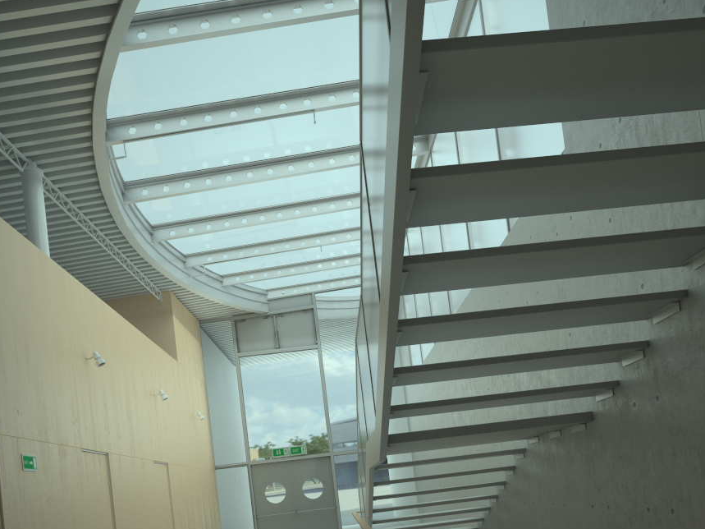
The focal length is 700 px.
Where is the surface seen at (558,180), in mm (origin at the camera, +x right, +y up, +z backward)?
(797, 309, -2865)

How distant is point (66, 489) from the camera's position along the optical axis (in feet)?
23.1

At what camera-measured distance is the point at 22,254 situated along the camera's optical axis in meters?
7.26

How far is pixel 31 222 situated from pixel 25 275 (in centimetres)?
122

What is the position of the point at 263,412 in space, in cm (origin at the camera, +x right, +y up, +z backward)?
(-215, -346, -1646)

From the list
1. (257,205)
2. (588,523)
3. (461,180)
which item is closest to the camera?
(461,180)

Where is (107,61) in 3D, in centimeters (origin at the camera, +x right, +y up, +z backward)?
(-219, 173, -706)

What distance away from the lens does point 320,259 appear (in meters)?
15.8

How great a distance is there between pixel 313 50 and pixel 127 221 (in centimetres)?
396

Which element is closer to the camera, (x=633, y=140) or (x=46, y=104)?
(x=633, y=140)

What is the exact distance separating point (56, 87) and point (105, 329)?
10.7ft

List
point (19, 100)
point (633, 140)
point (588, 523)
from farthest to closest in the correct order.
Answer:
point (19, 100) > point (588, 523) > point (633, 140)

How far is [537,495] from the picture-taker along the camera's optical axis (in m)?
6.25

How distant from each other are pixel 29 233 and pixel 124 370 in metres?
2.53

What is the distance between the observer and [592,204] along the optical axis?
3.14 metres

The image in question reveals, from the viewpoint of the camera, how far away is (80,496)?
7.37 metres

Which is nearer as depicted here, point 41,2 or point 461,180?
point 461,180

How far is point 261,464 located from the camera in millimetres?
16105

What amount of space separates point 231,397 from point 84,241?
21.6ft

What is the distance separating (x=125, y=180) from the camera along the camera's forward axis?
1056cm

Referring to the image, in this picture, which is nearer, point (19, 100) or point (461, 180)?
point (461, 180)

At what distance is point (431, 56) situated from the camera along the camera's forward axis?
2314mm

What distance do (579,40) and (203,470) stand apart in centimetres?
1378
